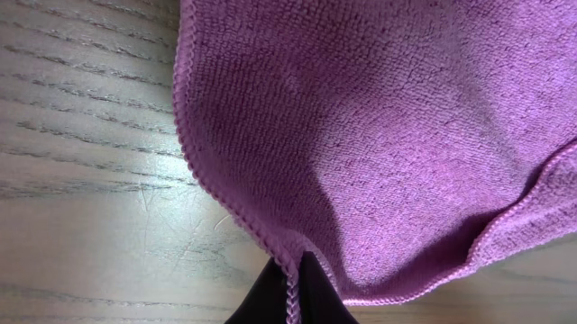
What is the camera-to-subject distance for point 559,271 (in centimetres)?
22.8

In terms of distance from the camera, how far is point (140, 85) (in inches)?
3.63

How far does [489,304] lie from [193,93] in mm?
269

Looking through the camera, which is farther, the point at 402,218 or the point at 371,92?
the point at 402,218

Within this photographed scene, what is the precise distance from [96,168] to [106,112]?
22 millimetres

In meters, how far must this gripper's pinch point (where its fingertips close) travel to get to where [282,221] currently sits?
0.030

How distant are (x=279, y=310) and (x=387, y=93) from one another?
0.268 feet

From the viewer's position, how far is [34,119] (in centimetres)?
9.0

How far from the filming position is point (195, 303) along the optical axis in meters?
0.152

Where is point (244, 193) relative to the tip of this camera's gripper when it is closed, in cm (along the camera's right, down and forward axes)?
(-1.7, -2.2, 1.8)

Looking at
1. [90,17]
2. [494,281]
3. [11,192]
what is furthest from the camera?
[494,281]

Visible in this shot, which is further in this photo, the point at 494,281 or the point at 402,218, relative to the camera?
the point at 494,281

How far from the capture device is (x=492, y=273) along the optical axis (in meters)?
0.206

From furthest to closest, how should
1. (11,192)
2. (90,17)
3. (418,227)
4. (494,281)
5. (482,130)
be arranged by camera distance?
(494,281), (418,227), (482,130), (11,192), (90,17)

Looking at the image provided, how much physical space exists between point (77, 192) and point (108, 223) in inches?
0.70

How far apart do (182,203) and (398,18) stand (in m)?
0.104

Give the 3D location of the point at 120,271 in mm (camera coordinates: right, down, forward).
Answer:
(-76, 49, 130)

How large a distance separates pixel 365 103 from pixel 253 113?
1.62 inches

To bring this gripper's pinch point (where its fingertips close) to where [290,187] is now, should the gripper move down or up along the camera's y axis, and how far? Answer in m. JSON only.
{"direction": "up", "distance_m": 0.023}

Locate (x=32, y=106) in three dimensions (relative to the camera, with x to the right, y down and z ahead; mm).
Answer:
(-79, -17, 88)

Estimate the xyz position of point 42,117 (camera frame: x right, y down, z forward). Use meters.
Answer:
(-0.078, -0.014, 0.091)

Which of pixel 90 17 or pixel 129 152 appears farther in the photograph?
pixel 129 152

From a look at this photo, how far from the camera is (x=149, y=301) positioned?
144 mm

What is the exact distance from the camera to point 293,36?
91 millimetres

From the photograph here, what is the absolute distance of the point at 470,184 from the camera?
5.52 inches

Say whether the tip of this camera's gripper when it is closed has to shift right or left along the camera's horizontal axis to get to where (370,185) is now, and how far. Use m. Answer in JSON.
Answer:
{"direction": "right", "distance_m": 0.036}

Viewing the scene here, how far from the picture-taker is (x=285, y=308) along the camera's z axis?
6.5cm
